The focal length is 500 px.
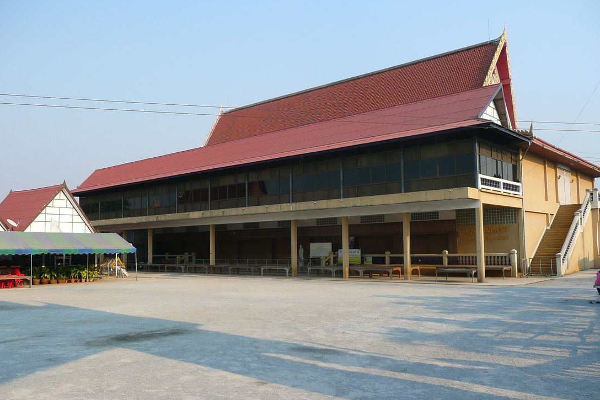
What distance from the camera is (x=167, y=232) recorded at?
4650 cm

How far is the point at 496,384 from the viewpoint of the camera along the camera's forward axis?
6308 millimetres

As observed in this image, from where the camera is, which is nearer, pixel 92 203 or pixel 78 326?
pixel 78 326

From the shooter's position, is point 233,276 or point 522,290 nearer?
point 522,290

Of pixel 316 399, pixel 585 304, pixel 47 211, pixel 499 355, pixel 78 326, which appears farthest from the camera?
pixel 47 211

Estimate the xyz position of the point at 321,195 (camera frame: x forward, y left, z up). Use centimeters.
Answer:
(2944, -125, 26)

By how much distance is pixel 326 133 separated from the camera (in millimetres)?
31353

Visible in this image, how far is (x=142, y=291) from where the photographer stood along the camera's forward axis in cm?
2107

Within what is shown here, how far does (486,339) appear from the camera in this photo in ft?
30.5

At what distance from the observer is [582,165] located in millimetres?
35770

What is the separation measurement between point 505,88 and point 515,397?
30.4 meters

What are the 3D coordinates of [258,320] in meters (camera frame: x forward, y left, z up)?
(11.72, 0.98, -2.83)

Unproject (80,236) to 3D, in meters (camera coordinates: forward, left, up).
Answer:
(28.98, 12.66, -2.13)

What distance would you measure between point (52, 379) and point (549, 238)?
29.9 m

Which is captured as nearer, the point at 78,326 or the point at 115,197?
the point at 78,326

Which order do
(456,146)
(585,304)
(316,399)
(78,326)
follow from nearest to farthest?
(316,399) → (78,326) → (585,304) → (456,146)

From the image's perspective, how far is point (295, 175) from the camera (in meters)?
30.9

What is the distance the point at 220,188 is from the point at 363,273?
40.3 feet

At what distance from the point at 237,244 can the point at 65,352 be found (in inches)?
1331

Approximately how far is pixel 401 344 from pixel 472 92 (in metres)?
20.6

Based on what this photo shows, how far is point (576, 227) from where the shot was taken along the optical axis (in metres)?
29.5

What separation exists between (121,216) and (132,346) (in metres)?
37.5

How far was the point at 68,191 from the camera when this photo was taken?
30525mm
